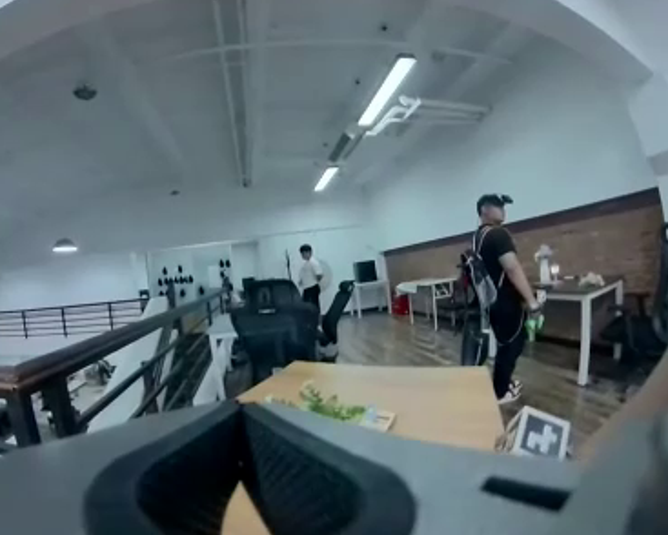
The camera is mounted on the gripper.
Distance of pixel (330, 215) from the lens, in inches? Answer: 217.8 in from the camera.
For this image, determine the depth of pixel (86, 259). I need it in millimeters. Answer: 3778 mm, roughly.
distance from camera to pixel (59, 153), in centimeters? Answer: I'd estimate 249.9 cm.
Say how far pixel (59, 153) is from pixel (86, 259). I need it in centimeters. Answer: About 217.2 cm apart.
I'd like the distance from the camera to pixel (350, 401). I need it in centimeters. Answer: Roughly 83.7 cm from the viewpoint.
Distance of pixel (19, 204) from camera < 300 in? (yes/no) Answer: Yes.
